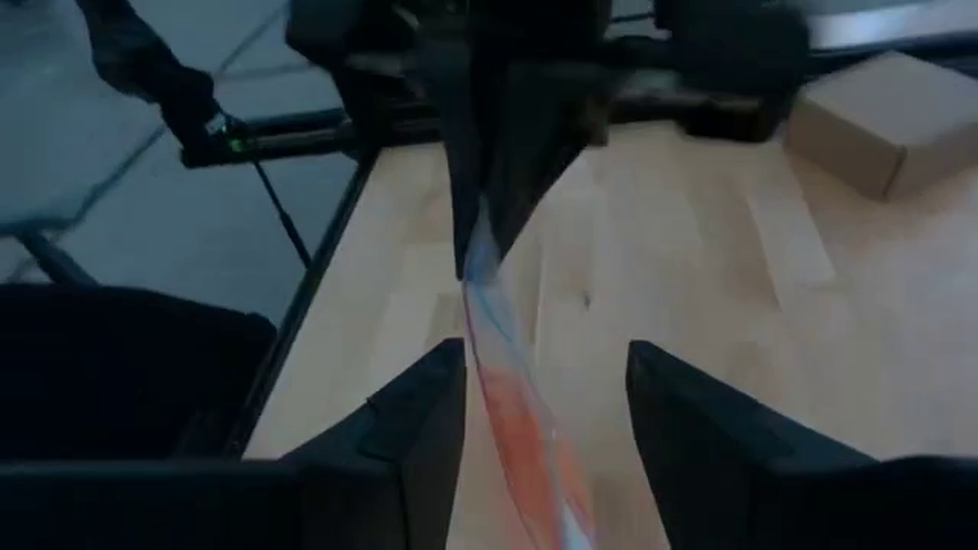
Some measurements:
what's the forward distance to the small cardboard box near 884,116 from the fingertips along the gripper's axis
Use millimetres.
Counting only the direction the gripper points, the small cardboard box is ahead of the jaw tips by 303 millimeters.
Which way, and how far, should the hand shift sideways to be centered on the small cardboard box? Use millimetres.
The horizontal offset in the image from the tool tip to the small cardboard box is 289 millimeters to the right.
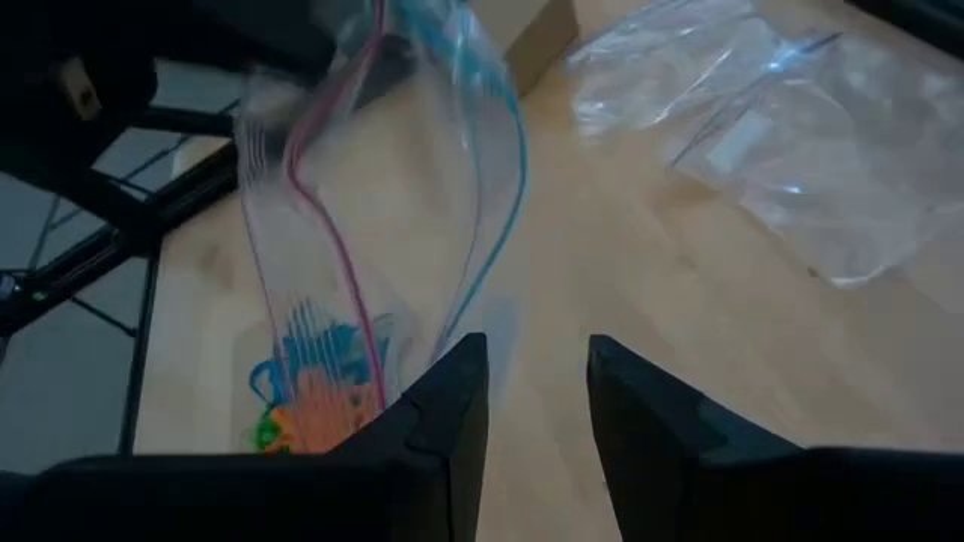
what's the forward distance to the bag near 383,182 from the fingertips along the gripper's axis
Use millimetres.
Counting only the direction the gripper points, the bag near 383,182 is ahead of the jaw tips by 396 millimeters.
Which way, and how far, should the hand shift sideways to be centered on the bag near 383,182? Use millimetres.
The horizontal offset in the image from the tool tip to the bag near 383,182 is 115 millimeters to the left.
